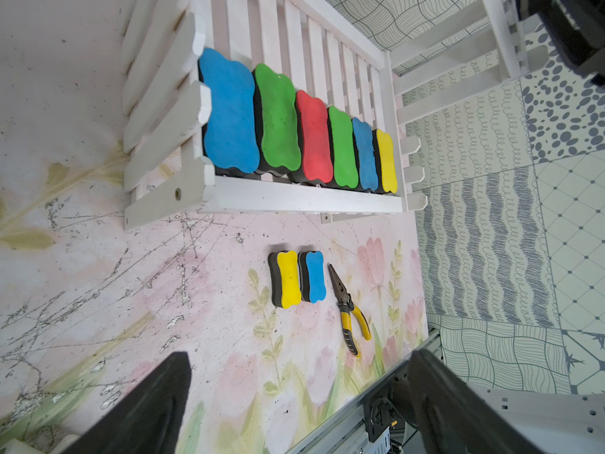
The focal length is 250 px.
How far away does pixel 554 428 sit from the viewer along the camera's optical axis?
297mm

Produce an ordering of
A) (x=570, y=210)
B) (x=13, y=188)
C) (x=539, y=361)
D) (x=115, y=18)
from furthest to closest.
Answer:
(x=539, y=361)
(x=570, y=210)
(x=115, y=18)
(x=13, y=188)

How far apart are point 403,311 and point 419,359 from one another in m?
0.582

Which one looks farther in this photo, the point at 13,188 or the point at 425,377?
the point at 13,188

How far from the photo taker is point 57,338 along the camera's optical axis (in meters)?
0.201

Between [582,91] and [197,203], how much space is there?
828 mm

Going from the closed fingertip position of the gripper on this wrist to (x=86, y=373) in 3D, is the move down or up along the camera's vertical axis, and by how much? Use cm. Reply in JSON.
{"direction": "down", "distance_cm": 6.5}

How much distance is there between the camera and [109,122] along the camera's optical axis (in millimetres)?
238

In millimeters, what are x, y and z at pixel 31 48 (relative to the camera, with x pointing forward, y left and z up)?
(204, 224, 138)

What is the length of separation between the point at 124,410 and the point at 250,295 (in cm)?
26.3

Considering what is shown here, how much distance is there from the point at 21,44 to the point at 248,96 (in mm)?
202

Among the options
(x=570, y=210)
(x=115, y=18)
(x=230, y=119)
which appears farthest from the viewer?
(x=570, y=210)

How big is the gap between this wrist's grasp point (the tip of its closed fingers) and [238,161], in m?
0.114

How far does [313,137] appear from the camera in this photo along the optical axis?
209 millimetres

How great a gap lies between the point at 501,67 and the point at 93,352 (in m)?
0.456

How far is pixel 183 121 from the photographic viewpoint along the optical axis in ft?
0.443

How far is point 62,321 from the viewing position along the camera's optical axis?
0.204 meters

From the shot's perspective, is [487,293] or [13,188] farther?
[487,293]

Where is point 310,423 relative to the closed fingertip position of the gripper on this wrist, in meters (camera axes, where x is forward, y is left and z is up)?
(0.281, -0.012, -0.220)

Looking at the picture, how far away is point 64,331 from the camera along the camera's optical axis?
0.669 ft

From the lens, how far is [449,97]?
30.4 centimetres

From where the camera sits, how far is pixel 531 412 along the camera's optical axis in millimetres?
322

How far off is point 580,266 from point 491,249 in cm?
15.8

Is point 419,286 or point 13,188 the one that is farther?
point 419,286

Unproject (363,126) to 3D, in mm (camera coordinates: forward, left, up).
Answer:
(272, -65, 102)

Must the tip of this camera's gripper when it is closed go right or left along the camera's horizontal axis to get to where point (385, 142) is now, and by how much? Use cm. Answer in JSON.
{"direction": "right", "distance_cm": 10.1}

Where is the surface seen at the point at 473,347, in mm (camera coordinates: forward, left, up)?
(700, -460, -305)
